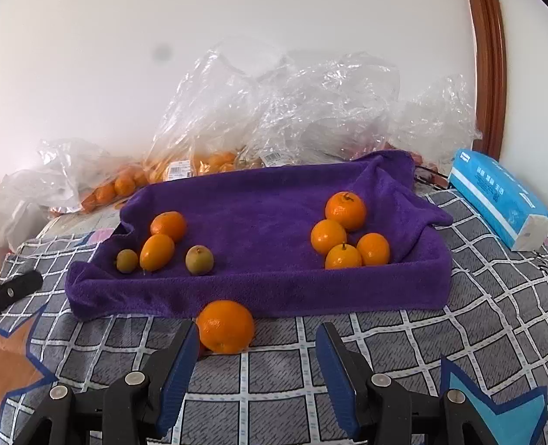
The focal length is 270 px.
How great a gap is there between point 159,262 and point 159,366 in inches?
7.30

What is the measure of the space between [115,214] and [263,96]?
30.4 cm

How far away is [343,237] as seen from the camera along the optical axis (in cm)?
23.5

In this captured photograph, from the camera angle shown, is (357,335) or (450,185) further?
(450,185)

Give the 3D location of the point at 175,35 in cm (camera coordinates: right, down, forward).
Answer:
(-17.1, -35.5, 38.4)

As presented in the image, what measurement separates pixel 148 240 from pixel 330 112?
284 millimetres

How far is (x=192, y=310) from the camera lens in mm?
197

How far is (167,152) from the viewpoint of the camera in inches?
16.66

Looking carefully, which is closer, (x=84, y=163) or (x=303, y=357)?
(x=303, y=357)

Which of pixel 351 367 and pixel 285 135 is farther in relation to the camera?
pixel 285 135

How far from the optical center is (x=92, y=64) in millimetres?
387

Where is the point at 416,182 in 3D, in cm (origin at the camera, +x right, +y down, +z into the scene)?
(21.2, -6.6, 35.7)

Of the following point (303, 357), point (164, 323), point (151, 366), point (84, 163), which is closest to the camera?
point (151, 366)

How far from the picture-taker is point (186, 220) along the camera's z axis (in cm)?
32.5

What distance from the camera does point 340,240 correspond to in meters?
0.233

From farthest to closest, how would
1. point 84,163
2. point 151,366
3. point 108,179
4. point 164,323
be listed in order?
point 108,179 > point 84,163 > point 164,323 > point 151,366

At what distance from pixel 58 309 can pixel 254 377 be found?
232 millimetres

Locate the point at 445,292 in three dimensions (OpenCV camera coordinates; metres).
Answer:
(0.140, 0.051, 0.179)

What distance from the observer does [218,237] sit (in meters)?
0.287

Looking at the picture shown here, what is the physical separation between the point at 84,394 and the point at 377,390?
3.69 inches

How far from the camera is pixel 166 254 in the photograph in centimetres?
24.8

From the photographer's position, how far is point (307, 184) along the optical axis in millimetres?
354

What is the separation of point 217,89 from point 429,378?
18.01 inches
